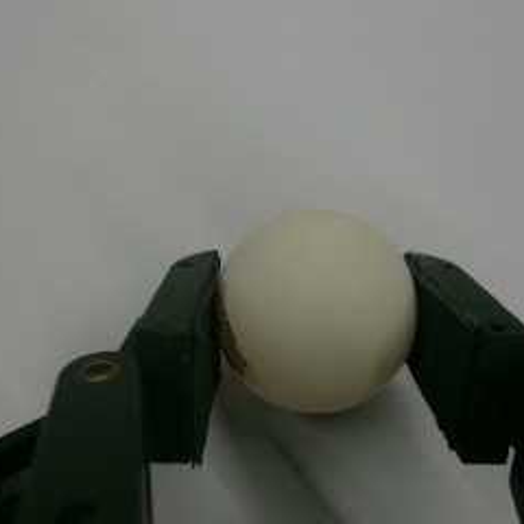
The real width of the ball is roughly 0.033 meters.
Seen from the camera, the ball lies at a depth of 0.072 meters.
